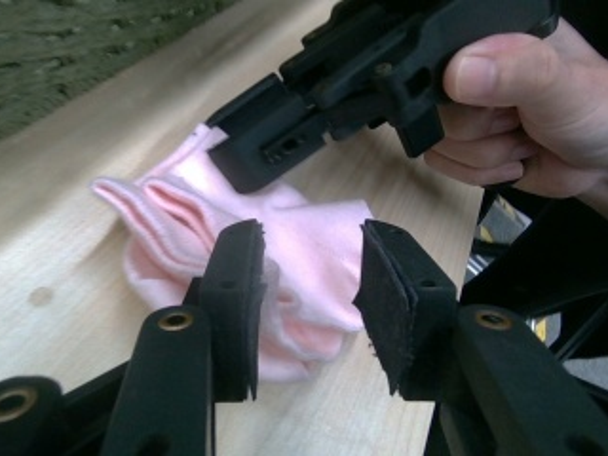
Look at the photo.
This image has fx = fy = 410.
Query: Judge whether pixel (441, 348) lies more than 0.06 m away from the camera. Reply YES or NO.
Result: YES.
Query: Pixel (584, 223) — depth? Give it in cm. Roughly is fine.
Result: Approx. 34 cm.
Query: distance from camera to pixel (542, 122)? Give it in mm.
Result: Approx. 159 mm.
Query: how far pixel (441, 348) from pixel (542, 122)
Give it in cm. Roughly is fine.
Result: Approx. 12 cm.
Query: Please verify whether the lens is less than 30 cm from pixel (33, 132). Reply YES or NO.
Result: YES.
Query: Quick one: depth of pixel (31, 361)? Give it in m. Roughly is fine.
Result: Approx. 0.11 m.
